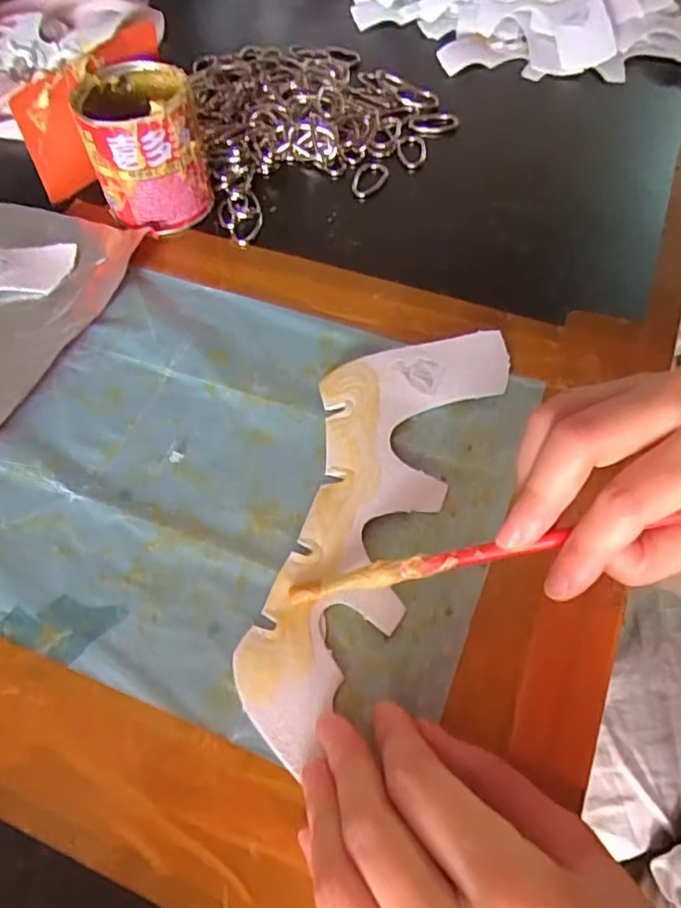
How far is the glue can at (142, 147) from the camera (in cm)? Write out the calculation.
Edges: (121, 63), (170, 234)
Real size ≈ 10.6 cm
Apparent size = √((170 - 121)² + (234 - 63)²) = 178 px
Focal length ≈ 610 px
Depth = focal length · real size / apparent size = 610 · 10.6 / 178 = 36.3 cm
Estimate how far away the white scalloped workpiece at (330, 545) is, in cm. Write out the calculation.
Edges: (495, 332), (295, 777)
Real size ≈ 21.6 cm
Apparent size = √((495 - 295)² + (777 - 332)²) = 488 px
Depth = focal length · real size / apparent size = 610 · 21.6 / 488 = 27.0 cm
